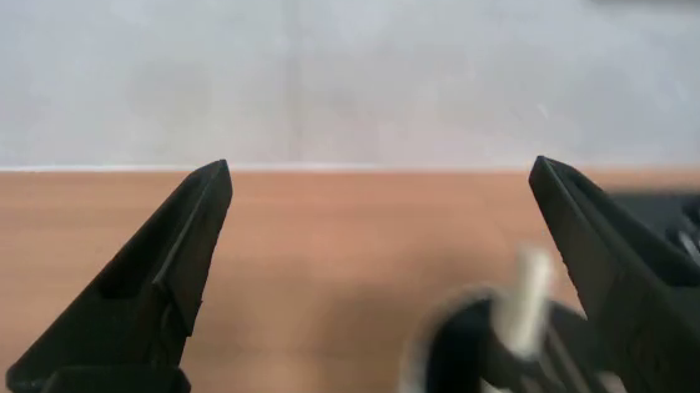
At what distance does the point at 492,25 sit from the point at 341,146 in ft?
0.967

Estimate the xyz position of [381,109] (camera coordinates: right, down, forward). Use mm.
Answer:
(50, -139, 643)

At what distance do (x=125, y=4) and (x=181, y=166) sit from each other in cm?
25.8

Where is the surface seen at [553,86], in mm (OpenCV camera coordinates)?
(329, -178, 644)

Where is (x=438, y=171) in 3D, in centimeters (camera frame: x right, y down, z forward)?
(15.5, -4.4, 70.7)

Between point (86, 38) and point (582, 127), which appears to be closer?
point (86, 38)

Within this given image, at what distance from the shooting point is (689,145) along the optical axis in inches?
29.75

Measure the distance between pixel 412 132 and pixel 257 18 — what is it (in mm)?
299

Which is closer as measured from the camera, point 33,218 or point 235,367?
point 235,367

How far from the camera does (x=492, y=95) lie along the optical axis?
2.112 ft

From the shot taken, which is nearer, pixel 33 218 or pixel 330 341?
pixel 330 341

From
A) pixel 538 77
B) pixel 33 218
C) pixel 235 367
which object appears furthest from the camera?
pixel 538 77

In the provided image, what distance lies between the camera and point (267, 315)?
44.8cm

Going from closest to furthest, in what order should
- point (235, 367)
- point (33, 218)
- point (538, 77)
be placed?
point (235, 367), point (33, 218), point (538, 77)

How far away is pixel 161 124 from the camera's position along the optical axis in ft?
2.052

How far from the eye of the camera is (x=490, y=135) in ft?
2.276

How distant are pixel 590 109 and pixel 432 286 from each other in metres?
0.442

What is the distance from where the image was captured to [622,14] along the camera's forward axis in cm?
57.7

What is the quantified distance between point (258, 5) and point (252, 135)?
20.2 cm

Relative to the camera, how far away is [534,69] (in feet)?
2.035

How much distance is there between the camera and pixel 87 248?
0.492 m

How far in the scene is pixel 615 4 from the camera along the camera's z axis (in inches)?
22.28

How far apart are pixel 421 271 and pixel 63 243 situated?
1.472 feet
